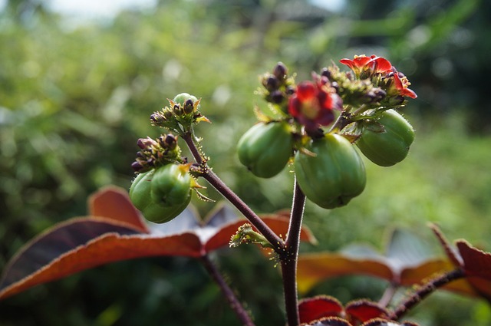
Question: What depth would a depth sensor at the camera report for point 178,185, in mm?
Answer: Roughly 122 mm from the viewpoint.

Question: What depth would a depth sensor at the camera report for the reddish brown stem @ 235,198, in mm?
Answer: Roughly 126 mm from the viewpoint.

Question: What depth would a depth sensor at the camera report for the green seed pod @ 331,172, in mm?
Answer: Roughly 118 mm from the viewpoint.

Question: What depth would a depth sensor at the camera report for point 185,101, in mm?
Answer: Roughly 132 mm from the viewpoint.

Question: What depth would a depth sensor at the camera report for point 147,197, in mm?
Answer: Roughly 129 mm from the viewpoint.

